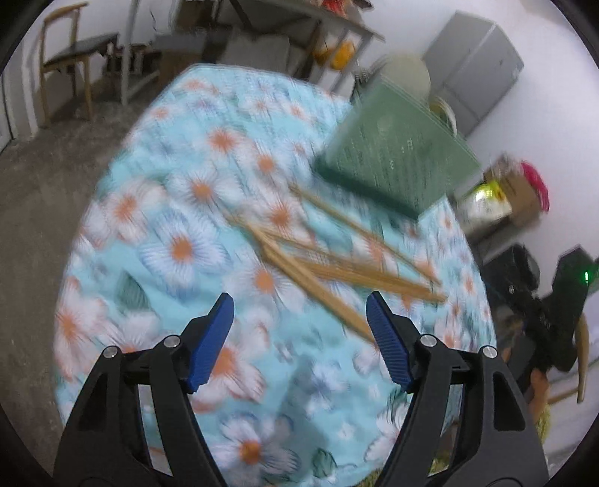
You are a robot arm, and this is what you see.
Question: What depth does the camera see the green holder at (397,157) at (cm)? A rough figure will do.
Answer: 24 cm

Question: What depth does the camera see point (308,48) at (cm)? A rough figure will do.
Answer: 126 cm

Question: What depth does the camera see the floral tabletop at (180,210) at (cm)? A rough figure will do.
Answer: 16 cm

